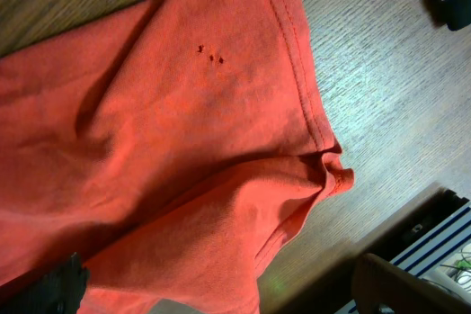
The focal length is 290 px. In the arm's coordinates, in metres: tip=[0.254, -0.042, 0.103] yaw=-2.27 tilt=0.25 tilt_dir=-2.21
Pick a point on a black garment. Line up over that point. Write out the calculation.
Black garment: at (456, 18)
Going straight down, the gripper lands at: (178, 149)
Error right in the image: about 0.187 m
Error up in the image: about 0.080 m
Image right, in the arm's axes = (cos(yaw), sin(yaw)) = (cos(-2.27), sin(-2.27)) = (-0.644, -0.765)
Image up, in the arm's axes = (-sin(yaw), cos(yaw)) = (0.765, -0.644)
Move = error right * image right + error up * image up = 0.187 * (-0.644, -0.765) + 0.080 * (0.765, -0.644) = (-0.059, -0.195) m
Target = tip + move = (0.254, -0.042) + (-0.059, -0.195) = (0.195, -0.237) m
Length of the move = sqrt((-0.059)^2 + (-0.195)^2) = 0.204 m
Lined up to begin with (within 0.02 m)? 0.204 >= 0.02, so no
